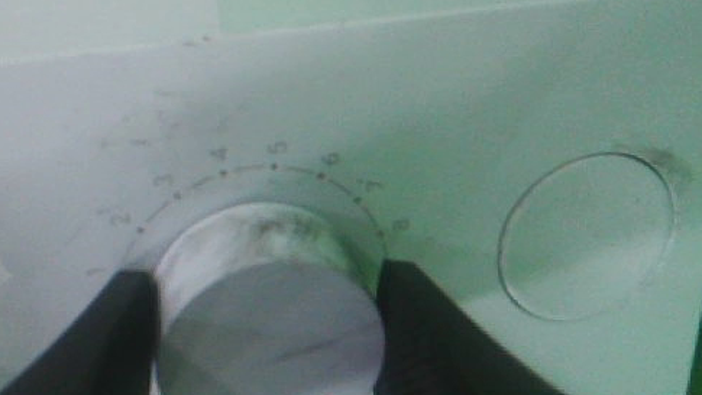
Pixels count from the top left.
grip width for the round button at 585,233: 1.4 inches
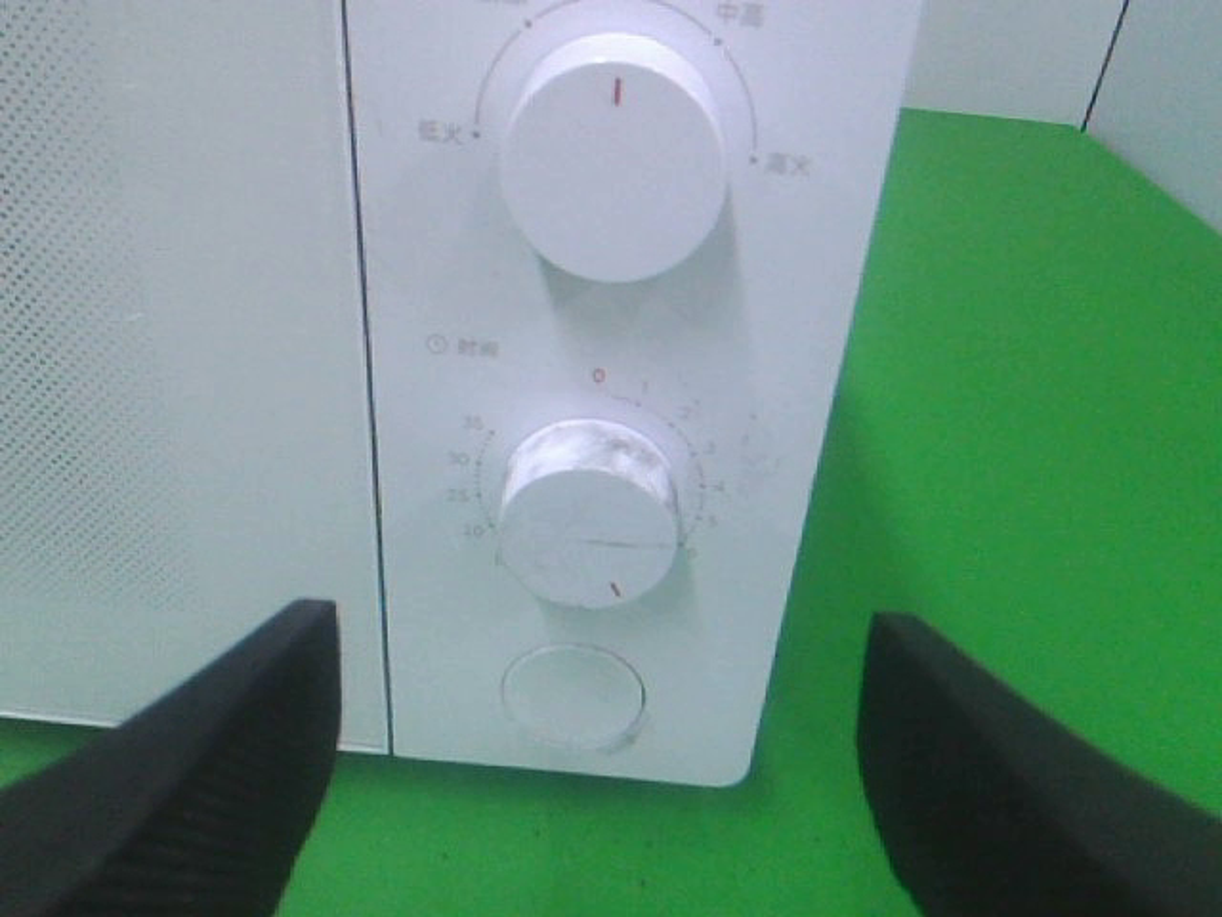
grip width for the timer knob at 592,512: 1.4 inches
